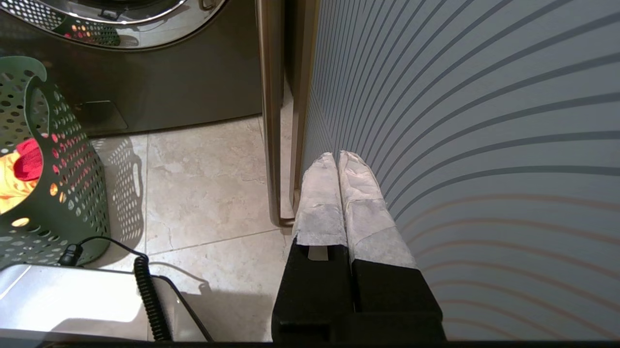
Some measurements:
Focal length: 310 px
what depth is the spot at 481,27 at
Answer in a sentence.
Answer: It's 6.3 in away.
What's the difference between how far the spot at 115,262 is and how far the spot at 528,70 is from the camera? Answer in a sentence.
Answer: The spot at 115,262 is 22.6 in farther back.
How far away from the viewer does the spot at 552,280 sit? Tell me briefly.
Answer: Close to 6.2 in.
How far do you reckon the spot at 552,280 is from the spot at 528,70? Tell me briefly.
Answer: Looks like 4.1 in.
